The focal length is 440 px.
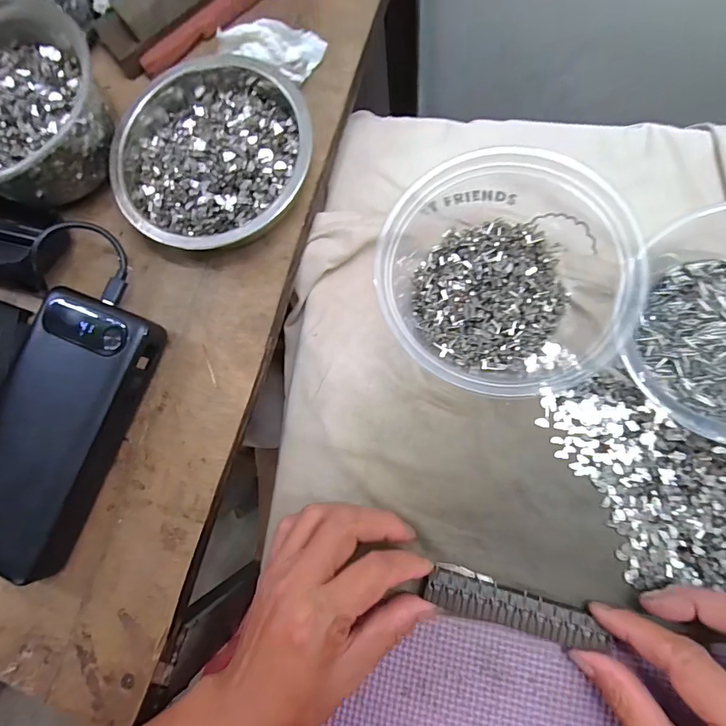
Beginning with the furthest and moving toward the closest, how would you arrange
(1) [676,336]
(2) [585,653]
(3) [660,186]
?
(3) [660,186], (1) [676,336], (2) [585,653]

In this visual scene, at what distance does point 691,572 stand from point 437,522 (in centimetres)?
13.2

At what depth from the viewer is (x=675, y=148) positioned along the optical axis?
0.286 metres

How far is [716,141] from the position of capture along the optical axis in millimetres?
281

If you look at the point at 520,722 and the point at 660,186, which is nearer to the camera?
the point at 520,722

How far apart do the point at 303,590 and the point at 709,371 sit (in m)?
0.242

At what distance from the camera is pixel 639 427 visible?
0.244 m

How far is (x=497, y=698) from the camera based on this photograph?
0.237 meters

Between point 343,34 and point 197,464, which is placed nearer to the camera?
point 197,464

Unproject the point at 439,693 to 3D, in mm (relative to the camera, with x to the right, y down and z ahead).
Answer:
(42, 182, 241)

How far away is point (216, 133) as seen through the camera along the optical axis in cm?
25.4

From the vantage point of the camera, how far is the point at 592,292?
0.870 ft

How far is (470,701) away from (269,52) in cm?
40.0

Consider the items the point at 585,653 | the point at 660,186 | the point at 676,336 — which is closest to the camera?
the point at 585,653

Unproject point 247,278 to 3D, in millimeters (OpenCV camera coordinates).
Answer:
(-72, -52, 270)

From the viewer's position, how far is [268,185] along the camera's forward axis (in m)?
0.252

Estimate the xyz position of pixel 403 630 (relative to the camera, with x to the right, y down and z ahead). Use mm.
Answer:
(21, 139, 227)

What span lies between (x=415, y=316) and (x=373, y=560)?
141 millimetres

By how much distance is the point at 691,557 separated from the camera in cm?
23.0

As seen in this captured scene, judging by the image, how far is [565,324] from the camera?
26.7 cm

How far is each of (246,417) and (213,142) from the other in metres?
0.160

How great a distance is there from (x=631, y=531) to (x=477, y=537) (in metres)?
0.083
